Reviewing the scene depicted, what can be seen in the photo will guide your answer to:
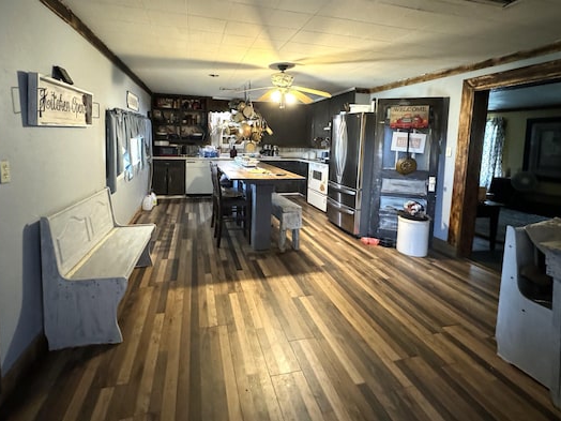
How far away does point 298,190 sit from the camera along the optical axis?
8587 millimetres

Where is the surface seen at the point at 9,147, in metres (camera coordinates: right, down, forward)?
(-1.38, -0.32, 1.78)

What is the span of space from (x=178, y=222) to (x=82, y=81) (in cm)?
290

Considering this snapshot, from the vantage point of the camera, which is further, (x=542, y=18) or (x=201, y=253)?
(x=201, y=253)

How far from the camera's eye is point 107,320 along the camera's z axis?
2.25 m

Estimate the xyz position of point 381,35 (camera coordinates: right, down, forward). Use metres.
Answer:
(0.85, -1.48, 3.13)

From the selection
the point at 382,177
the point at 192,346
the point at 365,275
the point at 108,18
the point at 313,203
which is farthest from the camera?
the point at 313,203

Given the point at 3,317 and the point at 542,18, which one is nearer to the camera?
the point at 3,317

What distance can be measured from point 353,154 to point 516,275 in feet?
9.85

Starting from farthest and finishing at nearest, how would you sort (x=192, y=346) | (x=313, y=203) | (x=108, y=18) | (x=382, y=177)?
(x=313, y=203) → (x=382, y=177) → (x=108, y=18) → (x=192, y=346)

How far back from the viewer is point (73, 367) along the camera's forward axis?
2032 millimetres

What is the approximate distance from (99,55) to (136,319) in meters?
2.56

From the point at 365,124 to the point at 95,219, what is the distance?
341 centimetres

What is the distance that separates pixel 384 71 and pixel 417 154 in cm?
113

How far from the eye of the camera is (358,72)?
4.78 m

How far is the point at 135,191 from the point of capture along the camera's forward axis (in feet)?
18.4

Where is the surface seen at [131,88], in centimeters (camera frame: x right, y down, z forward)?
(-219, -178, 521)

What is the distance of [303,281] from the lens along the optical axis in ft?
11.4

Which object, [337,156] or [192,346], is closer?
[192,346]

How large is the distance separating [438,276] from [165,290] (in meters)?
2.66

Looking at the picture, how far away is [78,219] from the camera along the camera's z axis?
2.59 metres

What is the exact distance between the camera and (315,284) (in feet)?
11.2

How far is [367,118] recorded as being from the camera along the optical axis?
15.6ft
